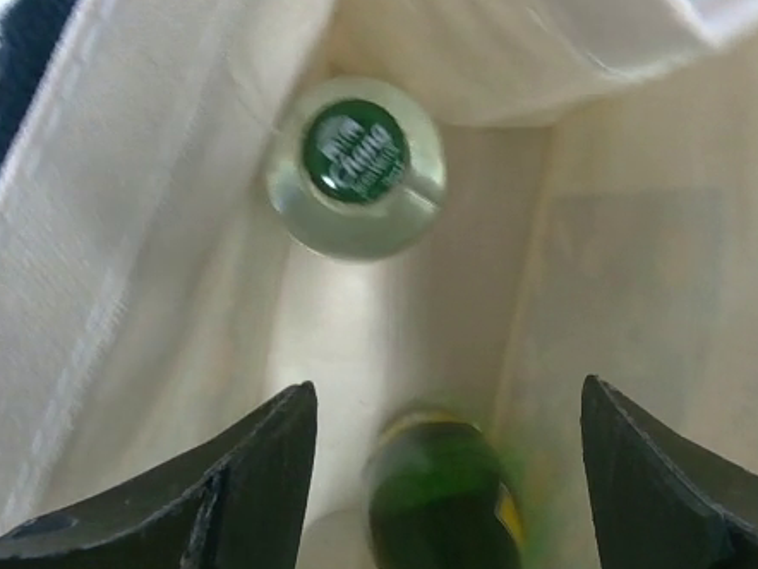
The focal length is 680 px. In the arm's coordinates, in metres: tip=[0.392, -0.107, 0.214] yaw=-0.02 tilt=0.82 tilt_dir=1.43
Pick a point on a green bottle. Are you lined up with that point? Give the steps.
Green bottle: at (448, 537)
Spot straight below the gripper: (401, 325)
Error right in the image ~ 0.009 m
Error up in the image ~ -0.065 m
Image right, in the arm's axes = (cos(yaw), sin(yaw)) = (cos(-0.02), sin(-0.02)) = (1.000, -0.020)
Image up, in the arm's axes = (-sin(yaw), cos(yaw)) = (0.020, 1.000)
Move = error right * image right + error up * image up = 0.009 * (1.000, -0.020) + (-0.065) * (0.020, 1.000) = (0.008, -0.065) m
New position = tip + move = (0.392, -0.107) + (0.008, -0.065) = (0.400, -0.172) m
Distance to move = sqrt(0.008**2 + (-0.065)**2) = 0.065 m
Lined up (within 0.02 m)? 0.065 >= 0.02, so no
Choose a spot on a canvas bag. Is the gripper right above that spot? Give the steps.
Canvas bag: at (667, 247)
Spot straight below the gripper: (401, 325)
Error right in the image ~ 0.086 m
Error up in the image ~ 0.036 m
Image right, in the arm's axes = (cos(yaw), sin(yaw)) = (cos(-0.02), sin(-0.02)) = (1.000, -0.020)
Image up, in the arm's axes = (-sin(yaw), cos(yaw)) = (0.020, 1.000)
Move = error right * image right + error up * image up = 0.086 * (1.000, -0.020) + 0.036 * (0.020, 1.000) = (0.087, 0.034) m
New position = tip + move = (0.392, -0.107) + (0.087, 0.034) = (0.479, -0.073) m
Distance to move = sqrt(0.087**2 + 0.034**2) = 0.093 m
Lined up (within 0.02 m)? 0.093 >= 0.02, so no
